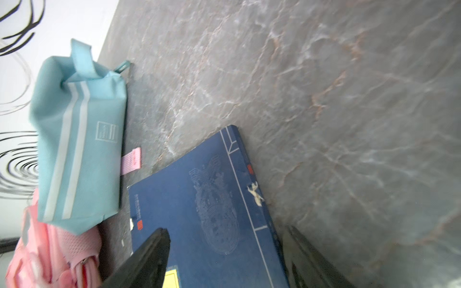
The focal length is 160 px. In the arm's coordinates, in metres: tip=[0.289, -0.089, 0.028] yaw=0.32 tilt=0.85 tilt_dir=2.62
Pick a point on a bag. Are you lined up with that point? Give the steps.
Bag: pixel (79, 97)
Spot straight below the gripper: (234, 228)
Gap right in the image ≈ -0.221 m
Gap up in the image ≈ 0.123 m
Image right, in the arm's axes = (cos(yaw), sin(yaw)) = (cos(0.32), sin(0.32)) = (0.949, 0.315)
Image up, in the arm's axes = (-sin(yaw), cos(yaw)) = (-0.315, 0.949)
Move = gap right * image right + gap up * image up = -0.221 * (0.949, 0.315) + 0.123 * (-0.315, 0.949) = (-0.248, 0.047) m
Goal = tip + move = (0.289, -0.089) + (-0.248, 0.047) = (0.041, -0.042) m
Length of the move = sqrt((-0.248)^2 + 0.047^2) = 0.252 m
Lined up (within 0.02 m)? 0.252 >= 0.02, so no
